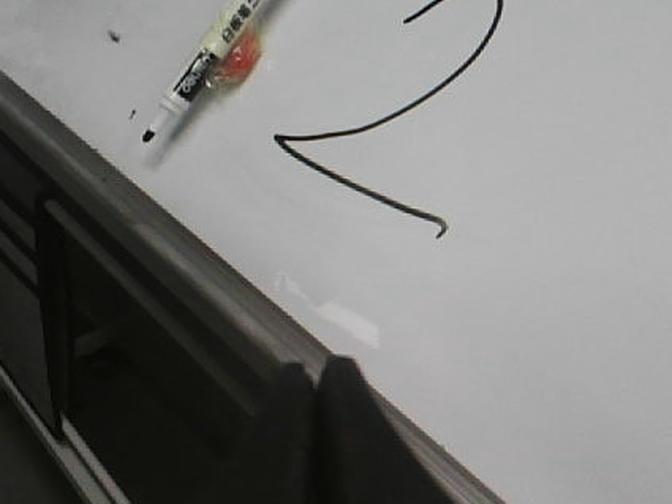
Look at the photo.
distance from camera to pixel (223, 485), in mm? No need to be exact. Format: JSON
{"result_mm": 78}
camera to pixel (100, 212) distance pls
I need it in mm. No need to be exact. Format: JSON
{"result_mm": 428}
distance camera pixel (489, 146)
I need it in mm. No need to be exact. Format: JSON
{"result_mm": 323}
